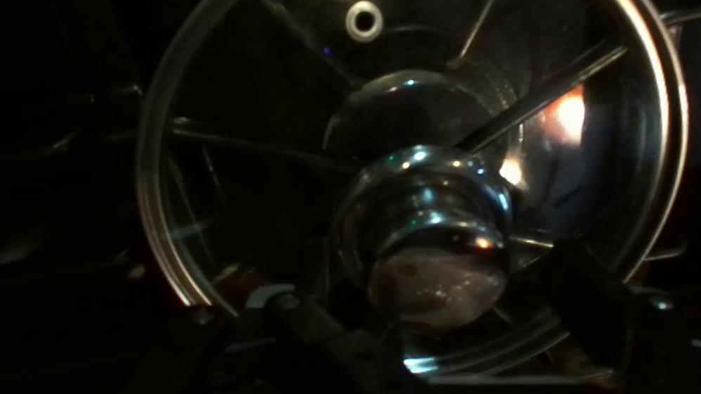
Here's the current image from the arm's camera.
viewer distance to the shiny knob at (x=430, y=240) = 152 mm
the surface at (x=305, y=203) camera range = 242 mm
the surface at (x=439, y=120) camera depth = 224 mm
